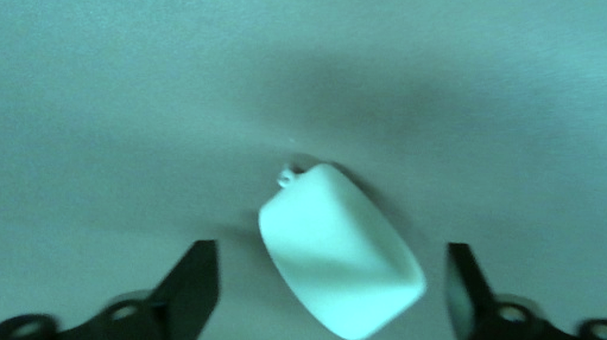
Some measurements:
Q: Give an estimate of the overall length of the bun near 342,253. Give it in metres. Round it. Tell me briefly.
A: It's about 0.06 m long.
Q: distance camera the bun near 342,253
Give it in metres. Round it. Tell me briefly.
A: Close to 0.16 m.
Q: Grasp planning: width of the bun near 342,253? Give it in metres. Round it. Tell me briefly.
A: Approximately 0.04 m.
